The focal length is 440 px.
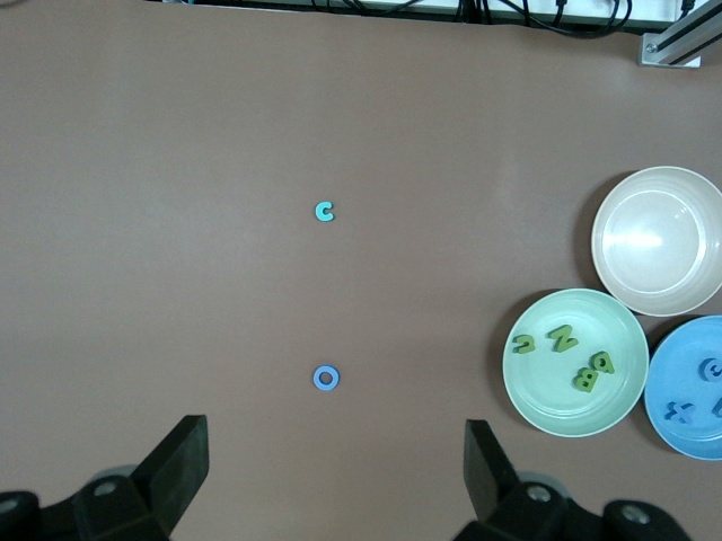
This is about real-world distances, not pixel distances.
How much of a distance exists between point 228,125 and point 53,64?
23.0cm

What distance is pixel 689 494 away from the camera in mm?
612

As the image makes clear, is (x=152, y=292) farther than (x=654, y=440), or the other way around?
(x=654, y=440)

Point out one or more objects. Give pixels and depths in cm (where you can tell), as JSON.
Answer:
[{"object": "blue plate", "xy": [668, 410], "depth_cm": 59.7}, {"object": "cream plate", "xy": [659, 240], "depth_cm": 59.0}, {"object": "brown table", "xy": [168, 134], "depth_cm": 55.9}, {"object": "green plate", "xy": [539, 390], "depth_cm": 58.7}, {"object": "small blue ring", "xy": [327, 378]}]

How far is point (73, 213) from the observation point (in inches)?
21.95

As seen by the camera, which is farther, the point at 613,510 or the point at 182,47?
the point at 182,47

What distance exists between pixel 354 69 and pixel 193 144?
0.757 feet

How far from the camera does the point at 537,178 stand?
0.584 metres

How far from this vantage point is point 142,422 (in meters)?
0.573

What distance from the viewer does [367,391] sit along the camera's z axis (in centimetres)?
58.5

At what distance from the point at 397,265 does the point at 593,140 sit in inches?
12.40

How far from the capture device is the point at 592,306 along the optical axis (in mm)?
577

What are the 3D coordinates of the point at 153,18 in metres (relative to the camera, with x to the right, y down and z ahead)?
(-0.269, -0.328, 0.553)

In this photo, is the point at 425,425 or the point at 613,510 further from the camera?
the point at 425,425

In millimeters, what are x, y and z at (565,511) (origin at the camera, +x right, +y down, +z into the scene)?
(46, 54, 100)

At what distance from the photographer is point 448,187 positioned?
22.78 inches

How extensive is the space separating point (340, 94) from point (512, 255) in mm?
312

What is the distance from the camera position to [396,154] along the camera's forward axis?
1.882 feet
